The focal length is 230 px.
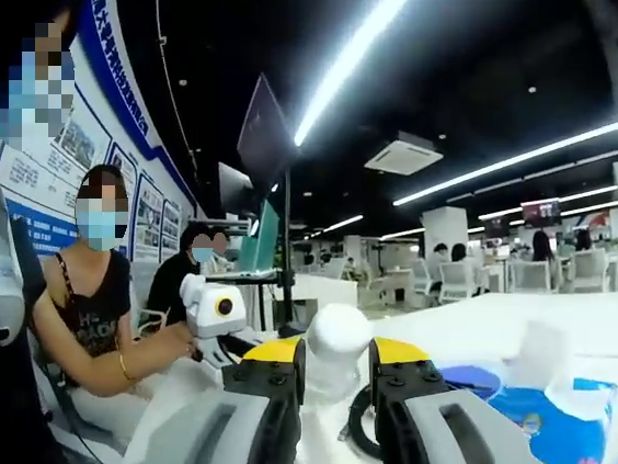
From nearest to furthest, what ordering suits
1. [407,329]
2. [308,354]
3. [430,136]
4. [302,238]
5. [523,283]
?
[308,354]
[407,329]
[523,283]
[430,136]
[302,238]

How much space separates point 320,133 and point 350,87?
38.64 inches

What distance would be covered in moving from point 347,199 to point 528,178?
4188 millimetres

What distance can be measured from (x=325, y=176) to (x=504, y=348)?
14.056ft

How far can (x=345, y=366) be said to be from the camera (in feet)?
0.34

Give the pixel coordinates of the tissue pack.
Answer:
(547, 419)

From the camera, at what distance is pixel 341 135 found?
313.6 cm

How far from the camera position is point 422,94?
83.08 inches

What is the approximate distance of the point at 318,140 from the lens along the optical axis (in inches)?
130.13

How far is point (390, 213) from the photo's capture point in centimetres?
489.3

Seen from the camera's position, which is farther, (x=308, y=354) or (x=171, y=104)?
(x=171, y=104)

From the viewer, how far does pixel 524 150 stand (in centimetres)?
244.1

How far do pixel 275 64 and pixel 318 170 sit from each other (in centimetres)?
245.4

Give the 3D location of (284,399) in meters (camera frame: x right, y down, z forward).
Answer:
(-0.009, 0.054, 0.061)

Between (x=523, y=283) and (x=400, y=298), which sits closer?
(x=523, y=283)

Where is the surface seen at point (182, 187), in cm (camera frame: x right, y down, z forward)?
(-253.9, -89.1, 408.4)

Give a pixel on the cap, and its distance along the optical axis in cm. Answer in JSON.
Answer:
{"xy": [336, 337], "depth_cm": 10.1}

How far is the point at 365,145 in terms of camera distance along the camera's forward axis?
330.4 centimetres

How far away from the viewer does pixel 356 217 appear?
503.7 centimetres
